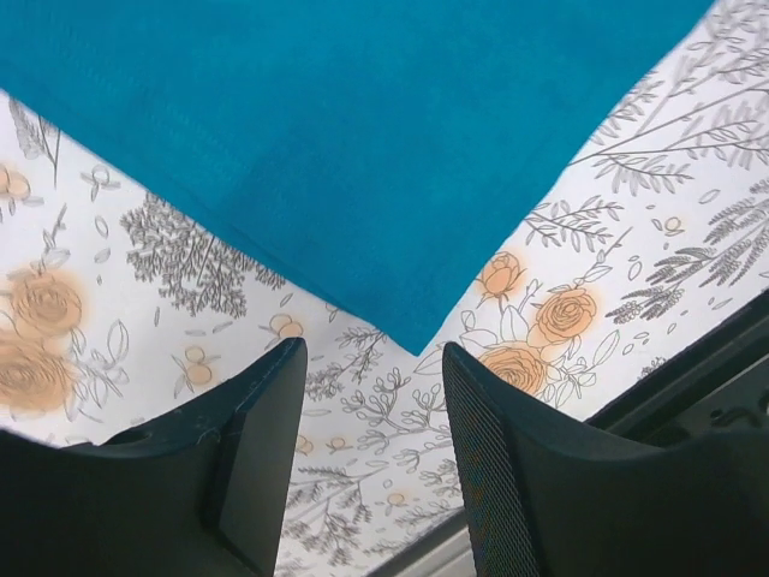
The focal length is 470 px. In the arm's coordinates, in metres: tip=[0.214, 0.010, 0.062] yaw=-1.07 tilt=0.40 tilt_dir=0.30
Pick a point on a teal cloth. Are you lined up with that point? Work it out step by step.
Teal cloth: at (364, 143)
Where the gripper would land: (362, 283)
Gap right in the picture ≈ 0.002 m
Gap up in the picture ≈ 0.055 m
Picture right, in the arm's axes = (cos(yaw), sin(yaw)) = (cos(-1.07), sin(-1.07)) = (0.480, -0.877)
Picture up, in the arm's axes = (-sin(yaw), cos(yaw)) = (0.877, 0.480)
Move = gap right × picture right + gap up × picture up = 0.002 × (0.480, -0.877) + 0.055 × (0.877, 0.480) = (0.049, 0.025) m
New position = tip + move = (0.214, 0.010) + (0.049, 0.025) = (0.263, 0.035) m
Length of the move = √(0.049² + 0.025²) = 0.055 m
Lined up (within 0.02 m)? 0.055 ≥ 0.02, so no
